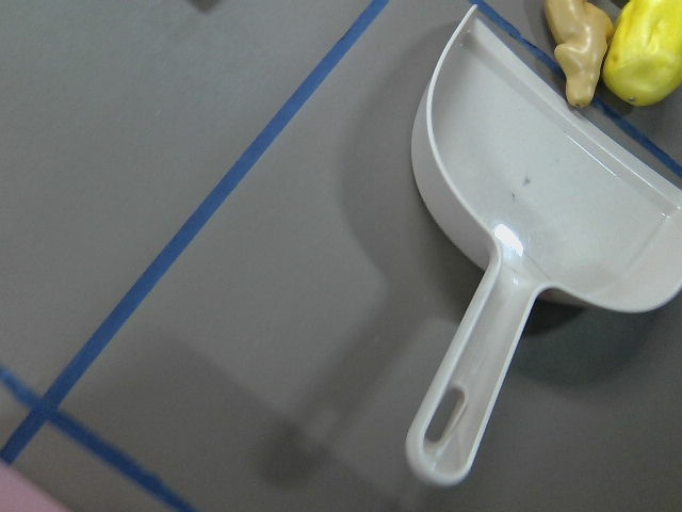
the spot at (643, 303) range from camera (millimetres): 317
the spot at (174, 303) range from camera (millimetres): 295
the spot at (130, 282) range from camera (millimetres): 292
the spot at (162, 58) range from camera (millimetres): 320
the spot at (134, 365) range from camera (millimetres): 284
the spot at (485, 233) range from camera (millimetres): 287
